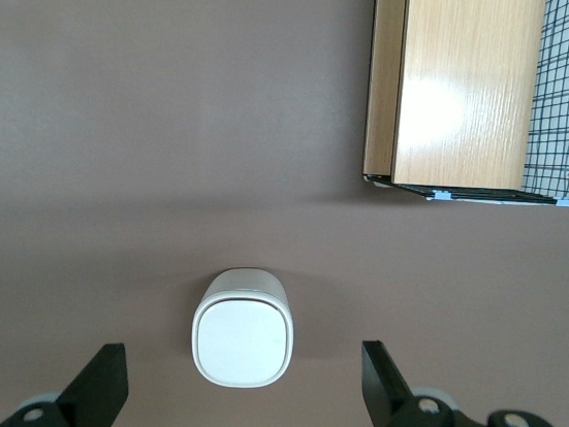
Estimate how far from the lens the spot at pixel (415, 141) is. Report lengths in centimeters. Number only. 46.5
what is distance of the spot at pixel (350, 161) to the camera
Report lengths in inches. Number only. 24.6
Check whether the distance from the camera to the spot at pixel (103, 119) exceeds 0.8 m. nope
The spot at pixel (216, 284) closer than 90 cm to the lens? yep
